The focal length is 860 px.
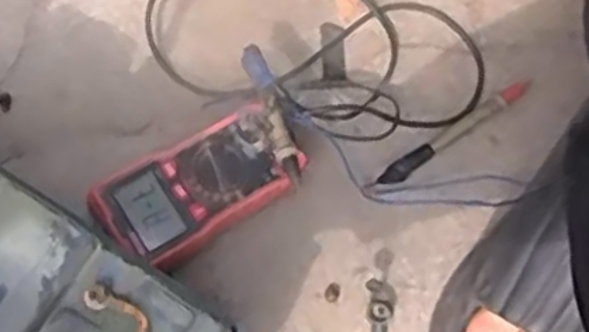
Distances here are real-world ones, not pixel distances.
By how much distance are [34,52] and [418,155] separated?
0.28m

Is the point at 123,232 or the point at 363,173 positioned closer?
the point at 123,232

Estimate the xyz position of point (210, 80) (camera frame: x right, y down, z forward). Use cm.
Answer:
(-6.0, -6.0, 60.8)

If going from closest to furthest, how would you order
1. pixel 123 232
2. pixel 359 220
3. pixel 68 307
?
pixel 68 307
pixel 123 232
pixel 359 220

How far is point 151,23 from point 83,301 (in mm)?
283

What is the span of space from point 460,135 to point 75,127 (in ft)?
0.88

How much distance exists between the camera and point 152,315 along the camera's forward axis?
1.274 ft

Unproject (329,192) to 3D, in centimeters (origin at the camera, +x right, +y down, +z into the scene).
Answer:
(2.4, 1.8, 59.4)

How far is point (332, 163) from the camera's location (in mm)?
596

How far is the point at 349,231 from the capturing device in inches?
23.11

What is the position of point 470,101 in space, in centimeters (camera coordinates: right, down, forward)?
(12.3, -4.5, 62.0)

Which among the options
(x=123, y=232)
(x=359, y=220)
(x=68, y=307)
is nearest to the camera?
(x=68, y=307)

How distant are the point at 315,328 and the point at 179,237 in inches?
4.35

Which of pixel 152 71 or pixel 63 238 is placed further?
pixel 152 71

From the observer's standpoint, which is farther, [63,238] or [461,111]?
[461,111]

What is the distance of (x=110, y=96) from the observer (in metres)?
0.60

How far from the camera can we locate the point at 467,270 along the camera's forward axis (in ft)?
1.87

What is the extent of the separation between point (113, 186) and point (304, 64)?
0.568ft

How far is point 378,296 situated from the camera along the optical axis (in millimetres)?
559

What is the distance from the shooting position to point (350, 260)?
0.58 meters

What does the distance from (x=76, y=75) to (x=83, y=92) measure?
1.4 centimetres

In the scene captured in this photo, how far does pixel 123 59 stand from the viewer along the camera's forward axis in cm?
61.3

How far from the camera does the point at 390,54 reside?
0.63m
